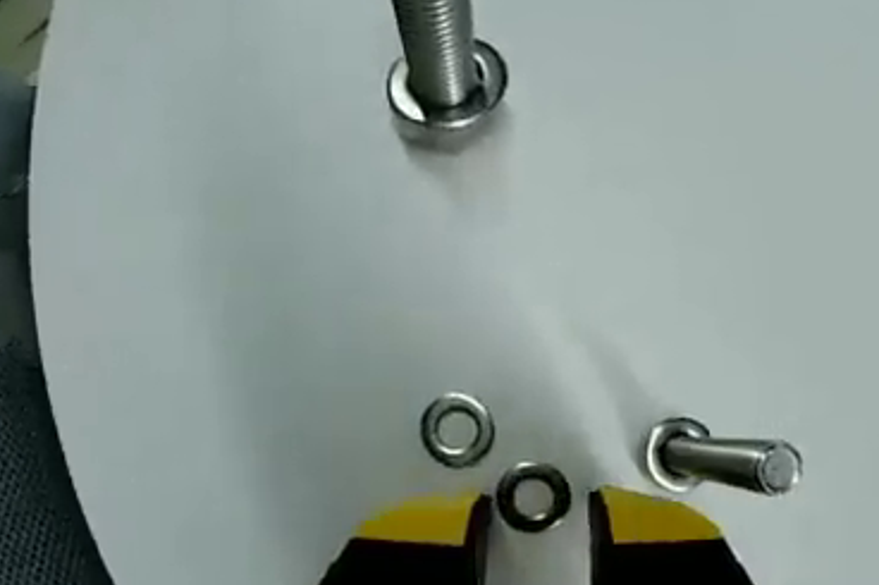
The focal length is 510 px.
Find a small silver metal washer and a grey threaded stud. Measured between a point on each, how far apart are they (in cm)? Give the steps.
Small silver metal washer: at (462, 404), depth ≈ 13.0 cm
Grey threaded stud: at (445, 87), depth ≈ 13.2 cm
Gap in the image plane ≈ 8.6 cm
Depth gap = 13.2 - 13.0 = 0.2 cm
Straight-line distance = sqrt(gap in the image plane^2 + depth gap^2) = sqrt(8.6^2 + 0.2^2) = 8.6 cm
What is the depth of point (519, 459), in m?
0.126
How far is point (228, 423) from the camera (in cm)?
12.6
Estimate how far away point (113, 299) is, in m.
0.135
